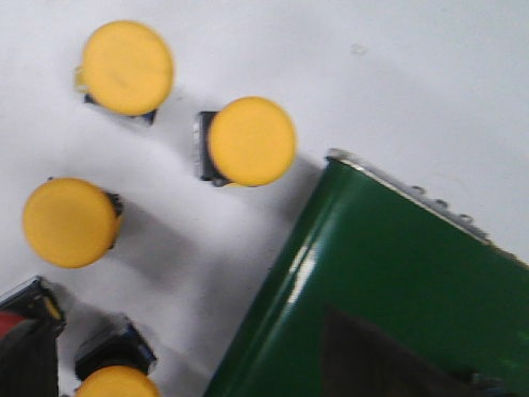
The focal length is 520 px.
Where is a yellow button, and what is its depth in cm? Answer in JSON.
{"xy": [250, 135], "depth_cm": 22.2}
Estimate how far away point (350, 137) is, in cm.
30.5
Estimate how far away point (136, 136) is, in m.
0.289
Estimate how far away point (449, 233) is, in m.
0.244
